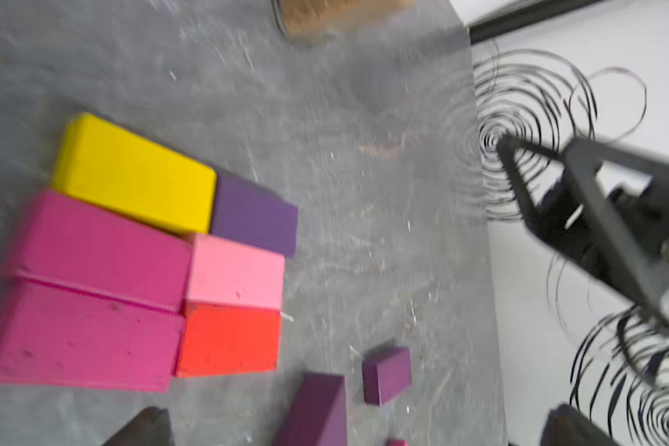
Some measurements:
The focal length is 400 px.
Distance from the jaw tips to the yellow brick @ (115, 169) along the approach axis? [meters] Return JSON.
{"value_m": 0.081}

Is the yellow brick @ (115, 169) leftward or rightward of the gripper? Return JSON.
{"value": "left"}

